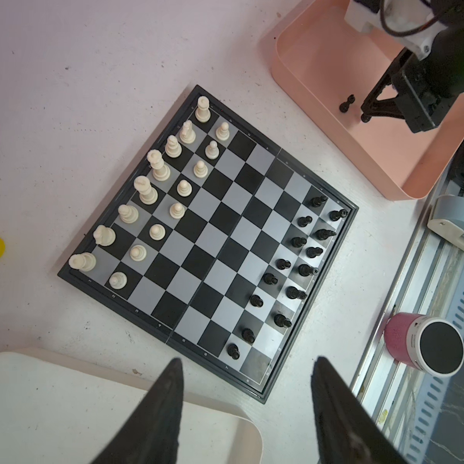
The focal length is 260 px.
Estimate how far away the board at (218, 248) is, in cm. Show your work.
Physical span ~ 24.6 cm
Opposite edges: (159, 340), (283, 149)
Span in pixels = sqrt((283 - 159)**2 + (340 - 149)**2) = 228 px
Depth = focal length * physical span / span in pixels = 260 * 24.6 / 228 = 28.1 cm
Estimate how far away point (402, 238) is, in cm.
37.3
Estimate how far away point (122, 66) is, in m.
0.317
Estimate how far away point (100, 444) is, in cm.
26.1
